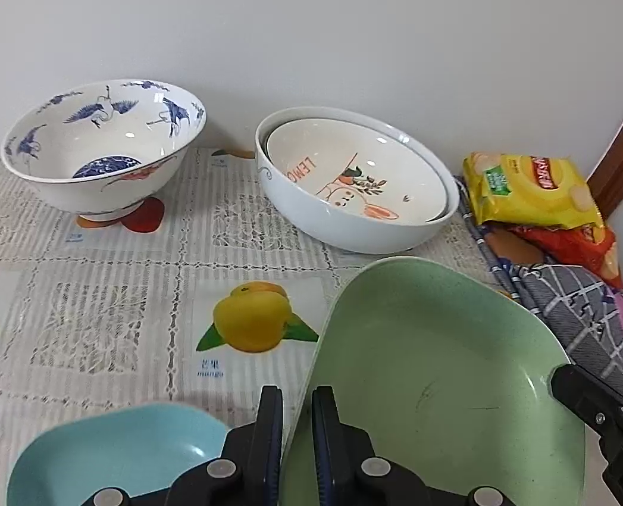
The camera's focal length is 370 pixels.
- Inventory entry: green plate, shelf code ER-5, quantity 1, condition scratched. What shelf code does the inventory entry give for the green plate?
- The shelf code for the green plate is ER-5.
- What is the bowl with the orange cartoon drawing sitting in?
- Another white bowl
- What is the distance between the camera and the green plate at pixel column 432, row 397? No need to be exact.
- Around 148 mm.
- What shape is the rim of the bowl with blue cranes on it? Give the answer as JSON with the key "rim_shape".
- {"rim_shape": "round"}
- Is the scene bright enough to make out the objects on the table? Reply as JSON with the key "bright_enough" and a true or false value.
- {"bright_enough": true}
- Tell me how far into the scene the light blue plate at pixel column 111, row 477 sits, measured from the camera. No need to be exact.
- It's 149 mm away.
